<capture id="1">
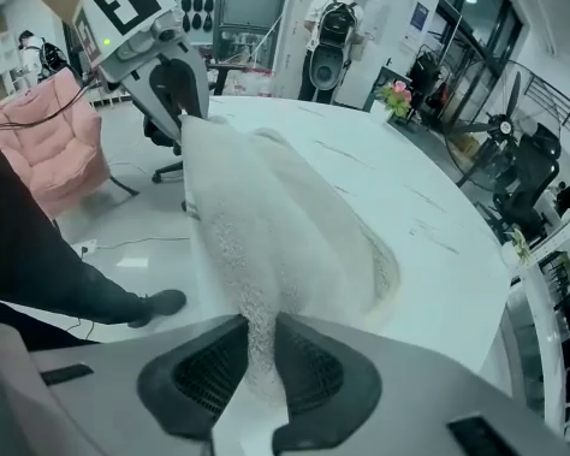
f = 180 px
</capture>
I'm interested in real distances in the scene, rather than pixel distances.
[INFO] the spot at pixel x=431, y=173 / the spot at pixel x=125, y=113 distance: 301 centimetres
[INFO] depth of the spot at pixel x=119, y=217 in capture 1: 86 centimetres
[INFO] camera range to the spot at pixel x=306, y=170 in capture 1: 24 centimetres
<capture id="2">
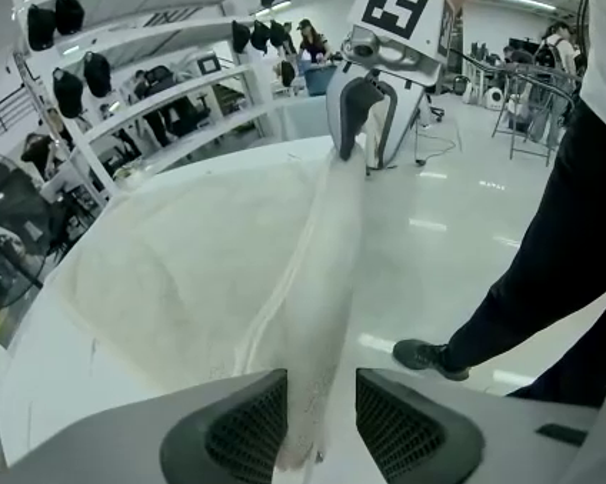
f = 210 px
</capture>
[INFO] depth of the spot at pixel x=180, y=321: 16 centimetres
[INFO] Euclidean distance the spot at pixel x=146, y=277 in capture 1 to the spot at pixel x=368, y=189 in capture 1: 98 centimetres
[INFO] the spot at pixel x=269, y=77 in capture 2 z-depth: 228 centimetres
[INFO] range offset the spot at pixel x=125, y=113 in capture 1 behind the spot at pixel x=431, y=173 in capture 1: 117 centimetres
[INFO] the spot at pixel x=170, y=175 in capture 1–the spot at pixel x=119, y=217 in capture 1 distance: 47 centimetres
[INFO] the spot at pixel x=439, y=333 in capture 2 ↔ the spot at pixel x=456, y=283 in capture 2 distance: 29 centimetres
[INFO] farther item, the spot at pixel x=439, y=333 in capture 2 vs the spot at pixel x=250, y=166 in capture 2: The spot at pixel x=439, y=333 in capture 2
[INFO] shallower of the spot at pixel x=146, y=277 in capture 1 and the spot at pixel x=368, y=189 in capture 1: The spot at pixel x=368, y=189 in capture 1
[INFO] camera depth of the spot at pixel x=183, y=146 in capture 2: 136 centimetres
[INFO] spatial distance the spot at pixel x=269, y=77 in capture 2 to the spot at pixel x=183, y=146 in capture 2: 163 centimetres
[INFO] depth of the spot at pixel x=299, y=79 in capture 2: 190 centimetres
